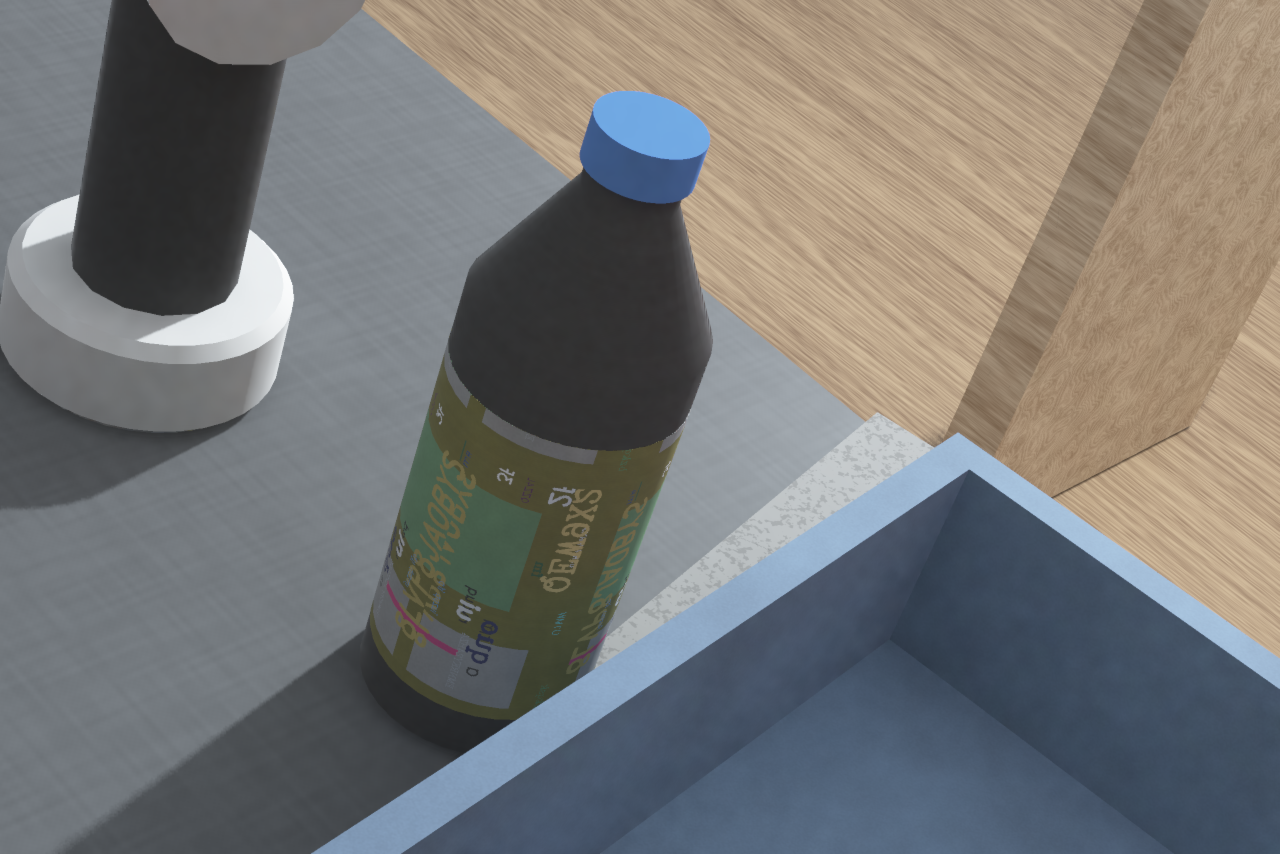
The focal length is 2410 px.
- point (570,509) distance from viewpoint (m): 0.62
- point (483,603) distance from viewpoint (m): 0.65
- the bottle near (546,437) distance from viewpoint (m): 0.61
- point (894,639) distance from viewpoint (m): 0.76
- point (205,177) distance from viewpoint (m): 0.71
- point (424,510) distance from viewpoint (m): 0.65
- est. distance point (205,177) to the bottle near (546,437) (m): 0.17
